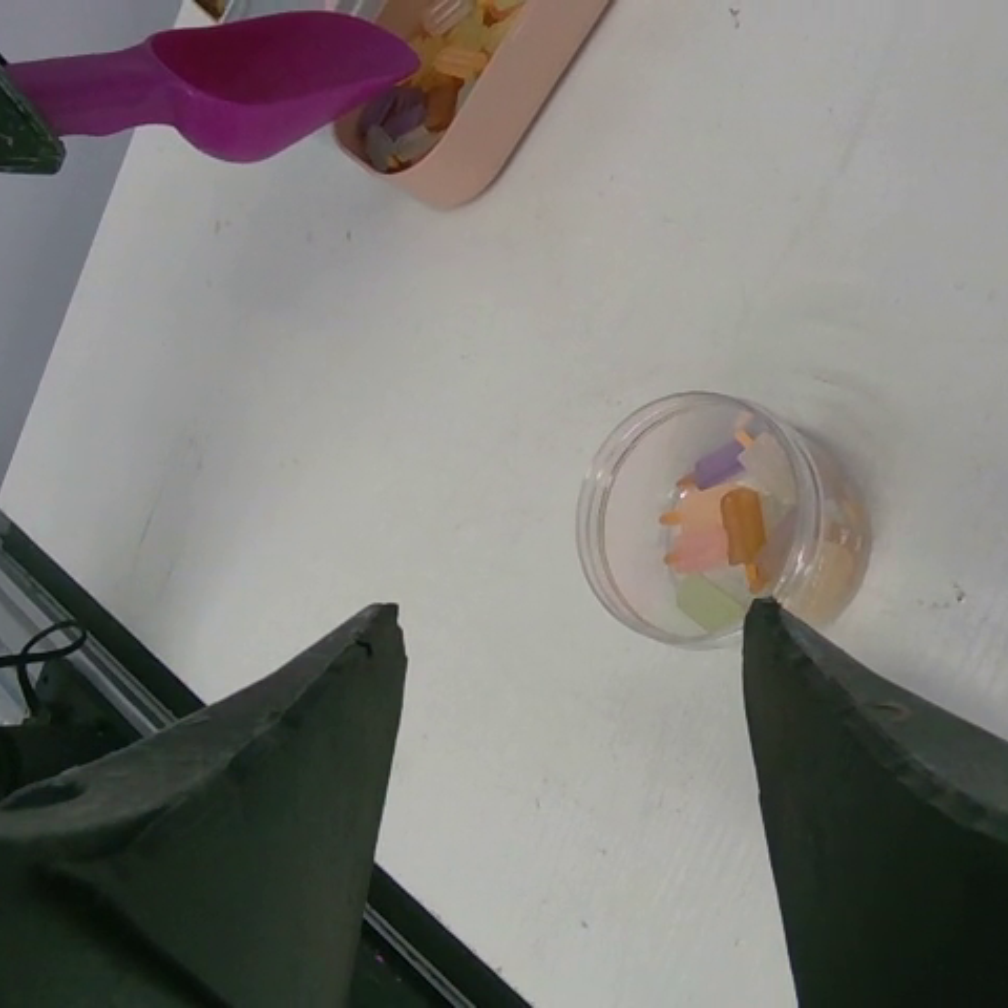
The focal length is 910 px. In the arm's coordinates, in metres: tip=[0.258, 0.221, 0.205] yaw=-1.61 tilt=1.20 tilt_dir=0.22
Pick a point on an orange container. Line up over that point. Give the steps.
Orange container: at (456, 169)
Where the gripper would land: (889, 674)
Error right in the picture ~ -0.173 m
Error up in the picture ~ 0.241 m
Picture right, in the arm's axes = (cos(yaw), sin(yaw)) = (cos(-1.61), sin(-1.61)) = (-0.039, -0.999)
Picture up, in the arm's axes = (-sin(yaw), cos(yaw)) = (0.999, -0.039)
Move = error right * picture right + error up * picture up = -0.173 * (-0.039, -0.999) + 0.241 * (0.999, -0.039) = (0.248, 0.163) m
Target = tip + move = (0.258, 0.221) + (0.248, 0.163) = (0.506, 0.384) m
Distance to move = sqrt(0.248**2 + 0.163**2) = 0.297 m
Lined up before moving (within 0.02 m)? 0.297 >= 0.02, so no
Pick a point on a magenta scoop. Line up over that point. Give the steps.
Magenta scoop: at (246, 82)
Where the gripper would land: (889, 674)
Error right in the picture ~ -0.198 m
Error up in the picture ~ 0.235 m
Picture right, in the arm's axes = (cos(yaw), sin(yaw)) = (cos(-1.61), sin(-1.61)) = (-0.039, -0.999)
Picture up, in the arm's axes = (-sin(yaw), cos(yaw)) = (0.999, -0.039)
Move = error right * picture right + error up * picture up = -0.198 * (-0.039, -0.999) + 0.235 * (0.999, -0.039) = (0.242, 0.189) m
Target = tip + move = (0.258, 0.221) + (0.242, 0.189) = (0.500, 0.410) m
Distance to move = sqrt(0.242**2 + 0.189**2) = 0.307 m
Lined up before moving (within 0.02 m)? 0.307 >= 0.02, so no
